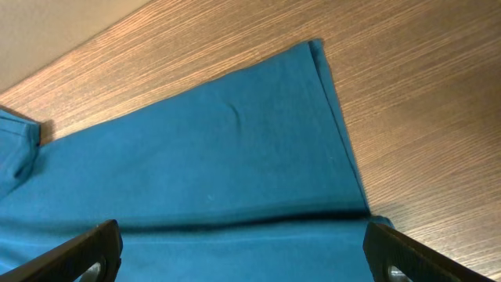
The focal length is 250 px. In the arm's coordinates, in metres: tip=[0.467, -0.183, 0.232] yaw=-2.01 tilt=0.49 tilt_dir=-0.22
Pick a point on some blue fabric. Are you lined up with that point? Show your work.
Blue fabric: at (218, 171)
Spot straight below the gripper: (270, 176)
Gap right in the picture ≈ -0.071 m
Gap up in the picture ≈ 0.005 m
Picture right, in the arm's axes = (cos(yaw), sin(yaw)) = (cos(-2.01), sin(-2.01)) = (-0.425, -0.905)
Picture up, in the arm's axes = (-sin(yaw), cos(yaw)) = (0.905, -0.425)
Move = gap right × picture right + gap up × picture up = -0.071 × (-0.425, -0.905) + 0.005 × (0.905, -0.425) = (0.035, 0.062) m
Target = tip + move = (0.467, -0.183) + (0.035, 0.062) = (0.502, -0.121) m
Distance to move = √(0.035² + 0.062²) = 0.071 m
Lined up (within 0.02 m)? 0.071 ≥ 0.02, so no
